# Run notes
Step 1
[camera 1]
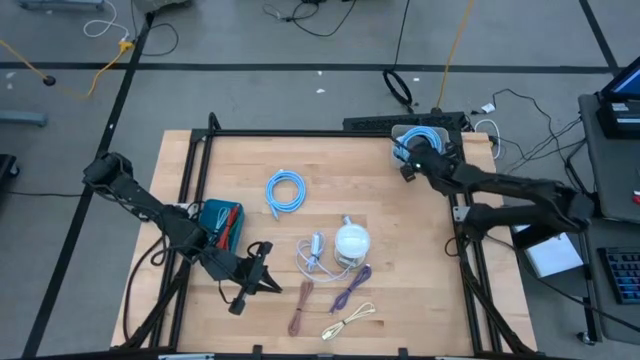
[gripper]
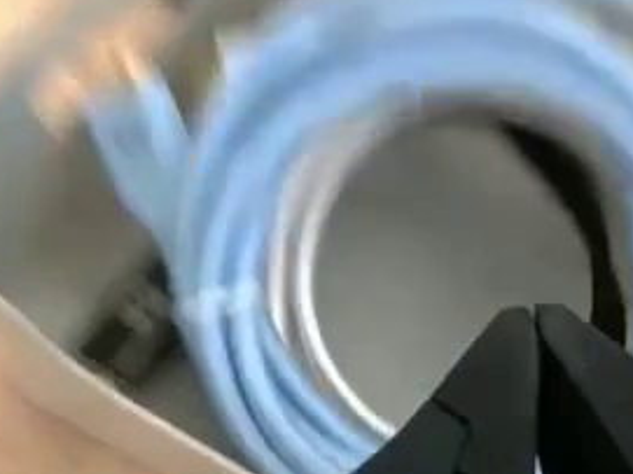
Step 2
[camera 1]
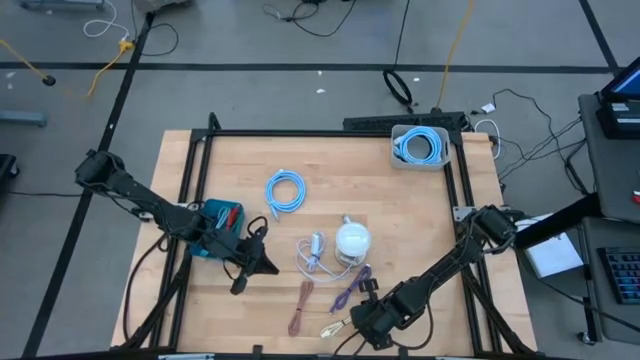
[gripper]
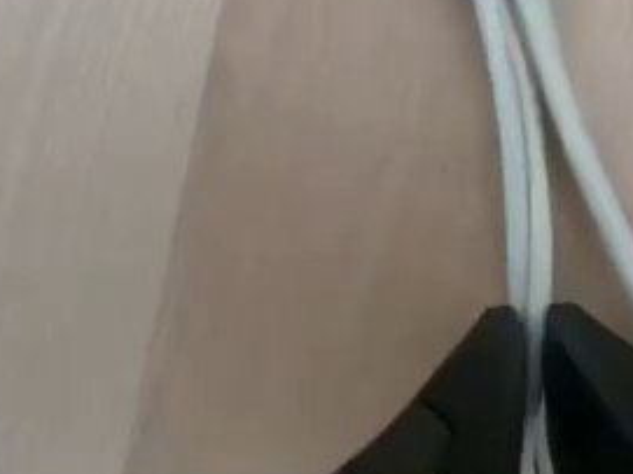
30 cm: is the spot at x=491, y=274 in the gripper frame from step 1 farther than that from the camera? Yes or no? No.
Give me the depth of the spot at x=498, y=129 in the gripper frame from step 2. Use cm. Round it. 10
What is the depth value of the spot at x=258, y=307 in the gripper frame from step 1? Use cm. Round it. 17
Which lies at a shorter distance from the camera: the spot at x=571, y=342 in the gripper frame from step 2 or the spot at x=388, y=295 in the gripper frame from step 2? spot at x=571, y=342 in the gripper frame from step 2
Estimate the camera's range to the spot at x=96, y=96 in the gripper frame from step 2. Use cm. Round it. 12
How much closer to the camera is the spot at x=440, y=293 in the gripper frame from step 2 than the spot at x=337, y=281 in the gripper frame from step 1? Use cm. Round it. 12
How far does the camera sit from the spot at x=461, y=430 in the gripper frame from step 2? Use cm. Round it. 7
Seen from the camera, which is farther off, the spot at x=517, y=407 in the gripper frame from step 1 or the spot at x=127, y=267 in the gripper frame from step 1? spot at x=127, y=267 in the gripper frame from step 1
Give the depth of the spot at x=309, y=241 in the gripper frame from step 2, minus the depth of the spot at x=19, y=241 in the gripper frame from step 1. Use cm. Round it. -9
